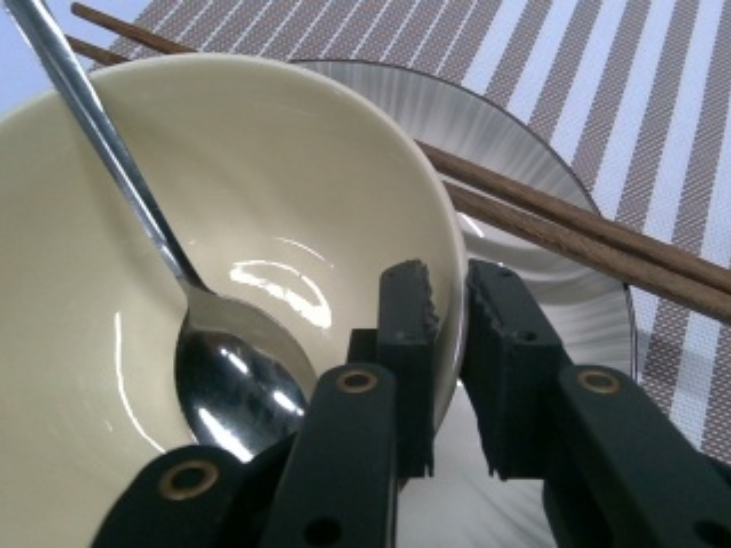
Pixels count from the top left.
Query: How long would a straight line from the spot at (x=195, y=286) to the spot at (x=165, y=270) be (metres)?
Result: approx 0.037 metres
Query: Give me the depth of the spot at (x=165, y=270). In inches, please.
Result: That's 6.1 inches.
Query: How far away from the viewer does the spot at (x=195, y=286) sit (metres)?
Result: I'd say 0.123 metres.
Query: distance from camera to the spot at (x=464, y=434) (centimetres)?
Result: 14.8 centimetres from the camera.
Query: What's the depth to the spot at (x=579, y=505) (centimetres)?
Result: About 6.3 centimetres.
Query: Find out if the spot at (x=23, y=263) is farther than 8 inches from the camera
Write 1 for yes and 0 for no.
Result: 0
